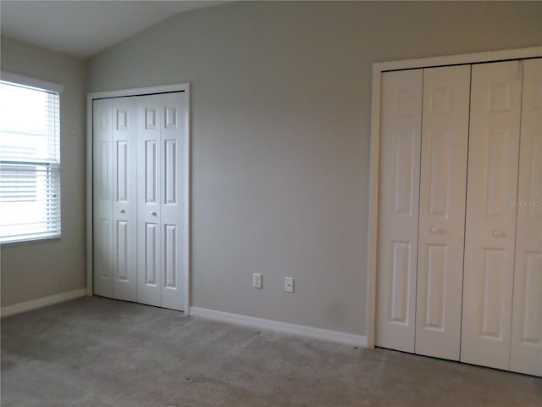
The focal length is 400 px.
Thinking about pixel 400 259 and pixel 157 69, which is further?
pixel 157 69

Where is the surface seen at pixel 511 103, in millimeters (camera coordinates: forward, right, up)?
(2576, 1547, 647)

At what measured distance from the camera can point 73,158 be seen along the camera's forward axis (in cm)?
407

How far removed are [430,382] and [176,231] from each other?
241 centimetres

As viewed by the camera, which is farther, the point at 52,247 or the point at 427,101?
the point at 52,247

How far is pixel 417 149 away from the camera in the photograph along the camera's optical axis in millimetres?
2816

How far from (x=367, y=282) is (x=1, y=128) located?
3.32 m

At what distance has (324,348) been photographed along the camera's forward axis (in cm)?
296

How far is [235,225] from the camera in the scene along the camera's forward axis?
11.4 ft

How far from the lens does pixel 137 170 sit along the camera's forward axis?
12.8 ft

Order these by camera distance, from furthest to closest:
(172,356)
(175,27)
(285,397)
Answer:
1. (175,27)
2. (172,356)
3. (285,397)

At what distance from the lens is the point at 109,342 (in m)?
3.00

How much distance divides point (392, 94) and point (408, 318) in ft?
5.30

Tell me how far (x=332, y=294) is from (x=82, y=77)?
10.8ft

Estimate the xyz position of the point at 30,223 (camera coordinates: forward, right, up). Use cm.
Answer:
(372, -224, -19)

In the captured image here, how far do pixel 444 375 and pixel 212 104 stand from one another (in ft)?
8.95

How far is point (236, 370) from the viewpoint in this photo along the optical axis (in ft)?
8.50

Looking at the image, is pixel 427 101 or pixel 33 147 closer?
pixel 427 101

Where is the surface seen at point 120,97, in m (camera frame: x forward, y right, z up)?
(3.97, -1.49, 1.05)

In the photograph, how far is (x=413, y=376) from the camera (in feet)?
8.34

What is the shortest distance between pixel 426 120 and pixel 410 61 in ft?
1.42

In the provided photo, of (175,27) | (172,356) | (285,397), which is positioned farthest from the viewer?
(175,27)

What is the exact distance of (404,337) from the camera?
2.90m
